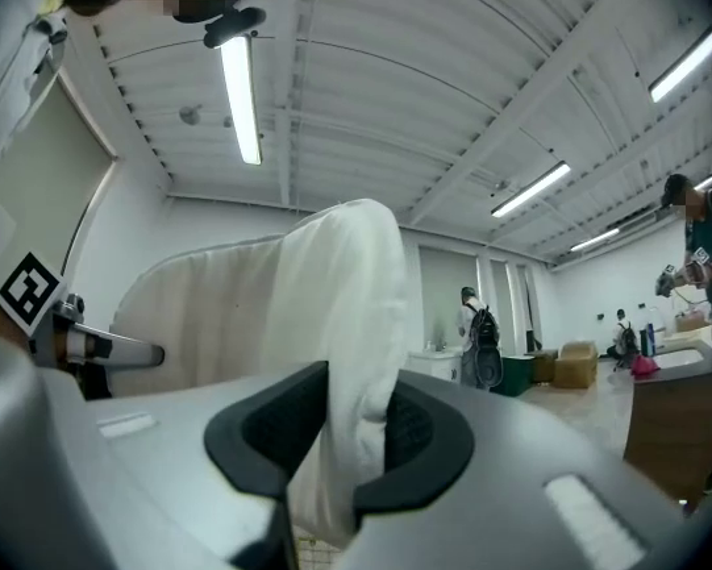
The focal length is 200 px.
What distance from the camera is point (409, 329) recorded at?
2.894m

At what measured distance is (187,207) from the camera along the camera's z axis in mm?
2295

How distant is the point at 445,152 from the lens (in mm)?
1816

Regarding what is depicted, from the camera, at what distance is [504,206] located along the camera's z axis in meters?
2.170

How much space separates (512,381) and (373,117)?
156.06 inches

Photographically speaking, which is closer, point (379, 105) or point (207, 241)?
point (379, 105)

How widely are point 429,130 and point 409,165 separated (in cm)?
51.2

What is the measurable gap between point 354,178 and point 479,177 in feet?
5.439

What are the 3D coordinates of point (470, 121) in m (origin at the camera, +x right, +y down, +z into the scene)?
(1.143, -1.542, 1.410)

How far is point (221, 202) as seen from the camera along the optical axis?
2476mm

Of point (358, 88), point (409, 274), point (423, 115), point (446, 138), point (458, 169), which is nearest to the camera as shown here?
point (358, 88)

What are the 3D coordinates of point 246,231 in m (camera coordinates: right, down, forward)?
(-1.557, -0.751, 2.519)

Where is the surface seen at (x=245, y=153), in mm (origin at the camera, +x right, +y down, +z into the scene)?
(-1028, -1215, 1453)

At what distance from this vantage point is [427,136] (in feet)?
5.438

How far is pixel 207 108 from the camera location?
1.200 metres

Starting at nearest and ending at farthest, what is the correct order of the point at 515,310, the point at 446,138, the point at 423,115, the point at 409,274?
1. the point at 423,115
2. the point at 446,138
3. the point at 409,274
4. the point at 515,310

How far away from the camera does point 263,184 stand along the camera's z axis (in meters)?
2.459

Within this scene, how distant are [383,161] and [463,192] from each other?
1.321 meters

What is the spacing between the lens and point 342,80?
1.131m

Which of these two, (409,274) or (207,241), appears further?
(409,274)

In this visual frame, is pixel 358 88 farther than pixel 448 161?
No

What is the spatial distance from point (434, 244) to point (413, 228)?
57.1 centimetres

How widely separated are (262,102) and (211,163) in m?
1.255
